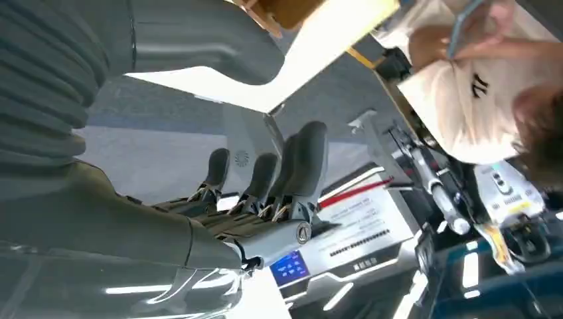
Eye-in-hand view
Need depth of point column 464, row 179 from the camera. Use a full sentence.
=> By my estimate, point column 464, row 179 is 5.7 feet from the camera.
Point column 506, row 246 or point column 221, row 95, which one's closer? Use a full sentence.
=> Between point column 221, row 95 and point column 506, row 246, the one more in the foreground is point column 221, row 95.
What's the range from the camera to point column 526, row 197? Use a full sentence.
=> Seen from the camera, point column 526, row 197 lies at a depth of 5.0 feet.
How much extra distance from the camera does point column 358, row 226 have compared with point column 374, row 61? Use a full sentence.
=> Depth-wise, point column 358, row 226 exceeds point column 374, row 61 by 14.5 feet.
depth of point column 380, row 214
Use a full sentence.
=> In this image, the depth of point column 380, row 214 is roughly 22.0 feet.
